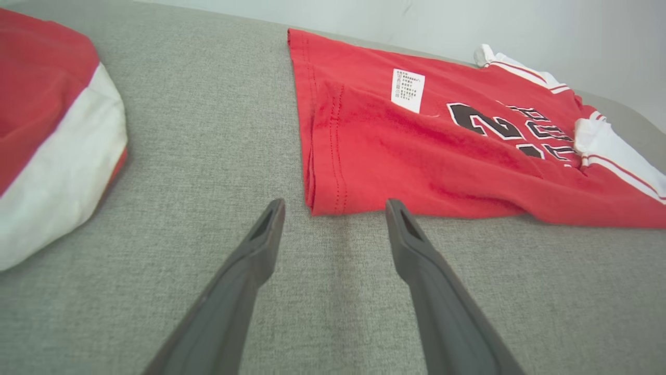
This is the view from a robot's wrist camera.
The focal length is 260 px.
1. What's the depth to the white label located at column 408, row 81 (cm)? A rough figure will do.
It's 18 cm away.
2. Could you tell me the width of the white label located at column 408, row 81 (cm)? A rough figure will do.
Around 2 cm across.
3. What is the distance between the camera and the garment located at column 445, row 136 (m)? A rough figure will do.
About 0.19 m from the camera.
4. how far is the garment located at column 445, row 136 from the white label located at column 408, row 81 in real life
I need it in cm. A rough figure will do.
About 5 cm.
